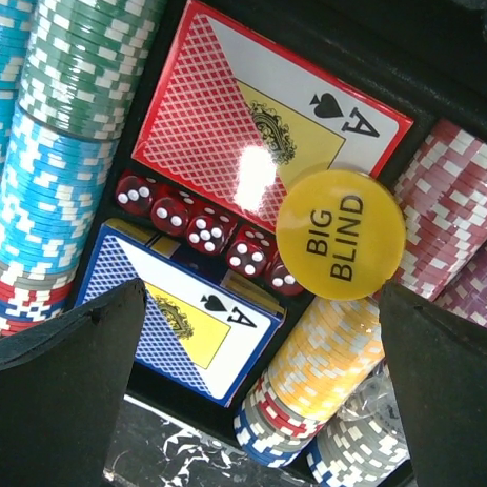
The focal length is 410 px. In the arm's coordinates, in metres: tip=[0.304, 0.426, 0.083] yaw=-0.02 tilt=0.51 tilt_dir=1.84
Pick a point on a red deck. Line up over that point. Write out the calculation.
Red deck: at (242, 119)
Going straight down, the gripper lands at: (272, 255)
Gap right in the image ≈ -0.012 m
Gap up in the image ≈ 0.058 m
Image right, in the arm's axes = (cos(yaw), sin(yaw)) = (cos(-0.02), sin(-0.02)) = (1.000, -0.020)
Image up, in the arm's axes = (-sin(yaw), cos(yaw)) = (0.020, 1.000)
Move = gap right × image right + gap up × image up = -0.012 × (1.000, -0.020) + 0.058 × (0.020, 1.000) = (-0.011, 0.058) m
Target = tip + move = (0.304, 0.426) + (-0.011, 0.058) = (0.293, 0.484) m
Distance to move = √((-0.011)² + 0.058²) = 0.059 m
Already lined up (within 0.02 m)? 0.059 ≥ 0.02, so no
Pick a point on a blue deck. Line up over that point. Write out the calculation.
Blue deck: at (179, 324)
Going straight down, the gripper lands at: (272, 255)
Gap right in the image ≈ -0.044 m
Gap up in the image ≈ -0.036 m
Image right, in the arm's axes = (cos(yaw), sin(yaw)) = (cos(-0.02), sin(-0.02)) = (1.000, -0.020)
Image up, in the arm's axes = (-sin(yaw), cos(yaw)) = (0.020, 1.000)
Move = gap right × image right + gap up × image up = -0.044 × (1.000, -0.020) + (-0.036) × (0.020, 1.000) = (-0.045, -0.035) m
Target = tip + move = (0.304, 0.426) + (-0.045, -0.035) = (0.259, 0.391) m
Distance to move = √((-0.045)² + (-0.035)²) = 0.057 m
Already lined up (within 0.02 m)? 0.057 ≥ 0.02, so no
